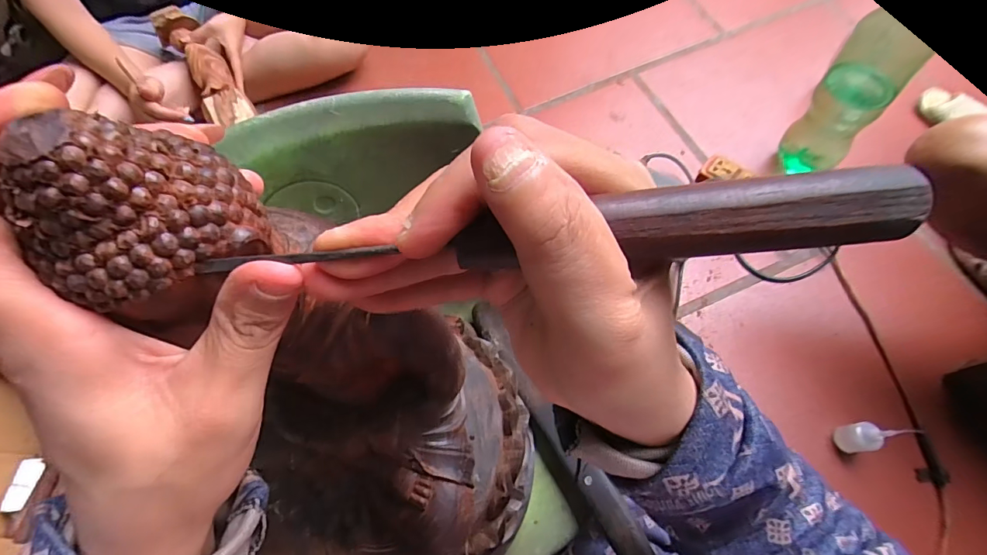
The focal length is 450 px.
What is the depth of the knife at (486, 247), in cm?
12.0
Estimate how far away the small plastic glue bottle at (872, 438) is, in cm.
58.4
